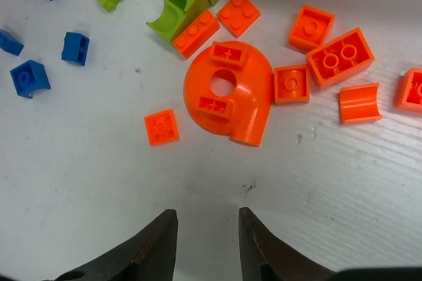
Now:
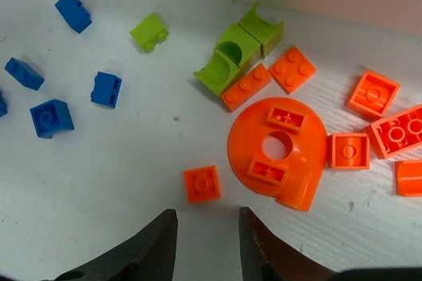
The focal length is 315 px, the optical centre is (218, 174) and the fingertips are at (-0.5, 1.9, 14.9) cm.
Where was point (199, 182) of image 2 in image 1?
[158, 125]
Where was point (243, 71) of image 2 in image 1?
[190, 17]
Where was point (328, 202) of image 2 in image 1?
[277, 137]
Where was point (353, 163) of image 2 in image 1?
[295, 95]
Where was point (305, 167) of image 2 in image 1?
[251, 102]
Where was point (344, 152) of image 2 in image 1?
[286, 84]
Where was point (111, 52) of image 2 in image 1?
[79, 15]
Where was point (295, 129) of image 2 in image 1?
[237, 65]
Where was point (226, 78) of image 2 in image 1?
[175, 25]
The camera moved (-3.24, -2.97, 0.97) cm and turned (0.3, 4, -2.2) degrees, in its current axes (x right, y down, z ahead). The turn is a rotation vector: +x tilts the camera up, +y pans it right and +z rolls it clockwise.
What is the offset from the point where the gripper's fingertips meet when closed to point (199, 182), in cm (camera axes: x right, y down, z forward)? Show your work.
Match in image 1: (158, 125)
Lens distortion: small
With the camera's turn undone = (158, 125) rotated by (-0.3, -4, 2.2) degrees = (137, 123)
Disparity in x = 137 - 199 = -62 px
Pixels from centre = 137 - 218 = -81 px
Depth = (focal length * move right - pixels from centre * move ahead) / disparity = (315 * (-3.24) - (-81) * 0.97) / (-62) = (-1020.6 - (-78.57)) / (-62) = -942.03 / (-62) = 15.2 cm
Right of the camera = (x - centre x) * depth / focal length = (199 - 218) * 15.2 / 315 = -0.9 cm
Down from the camera = (y - centre y) * depth / focal length = (182 - 174) * 15.2 / 315 = 0.4 cm
From the fingertips = (right, down, depth) - fingertips = (-0.9, 0.4, 15.2) - (-0.5, 1.9, 14.9) = (-0.4, -1.5, 0.3) cm
If I closed now, would that point be between the fingertips? maybe
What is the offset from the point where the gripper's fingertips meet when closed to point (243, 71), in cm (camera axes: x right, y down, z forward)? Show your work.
Match in image 1: (190, 17)
Lens distortion: small
With the camera's turn undone = (190, 17) rotated by (-0.3, -4, 2.2) degrees = (174, 16)
Disparity in x = 174 - 243 = -69 px
Pixels from centre = 174 - 218 = -44 px
Depth = (focal length * move right - pixels from centre * move ahead) / disparity = (315 * (-3.24) - (-44) * 0.97) / (-69) = (-1020.6 - (-42.68)) / (-69) = -977.92 / (-69) = 14.2 cm
Right of the camera = (x - centre x) * depth / focal length = (243 - 218) * 14.2 / 315 = 1.1 cm
Down from the camera = (y - centre y) * depth / focal length = (71 - 174) * 14.2 / 315 = -4.6 cm
From the fingertips = (right, down, depth) - fingertips = (1.1, -4.6, 14.2) - (-0.5, 1.9, 14.9) = (1.6, -6.5, -0.7) cm
If I closed now, would that point be between the fingertips? no
